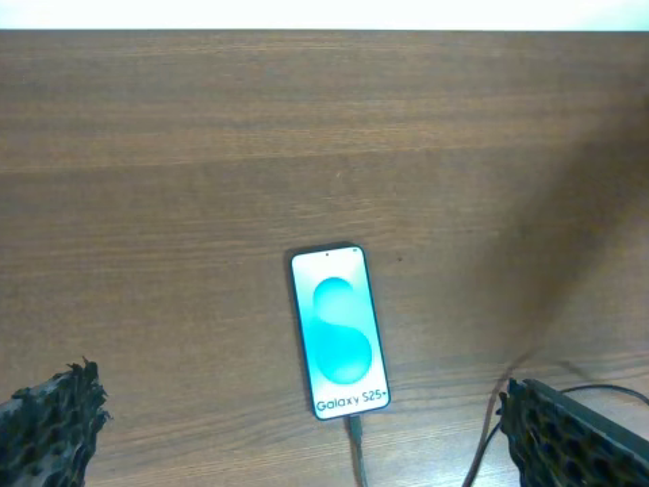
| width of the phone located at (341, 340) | 74 mm |
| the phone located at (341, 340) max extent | 158 mm |
